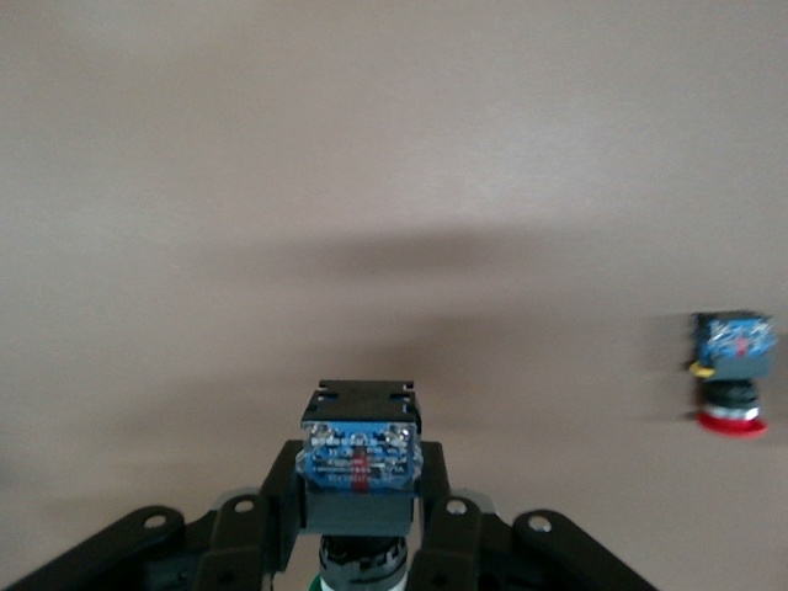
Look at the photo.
If you measured the red-capped button at (728, 368) with a tape, what would you get along its longest side? Roughly is fine. Answer in a sentence.
Answer:
At full length, the red-capped button at (728, 368) measures close to 0.08 m.
What's the depth to the red-capped button at (728, 368)? Roughly is fine. Answer in a sentence.
Answer:
The camera is separated from the red-capped button at (728, 368) by 0.29 m.
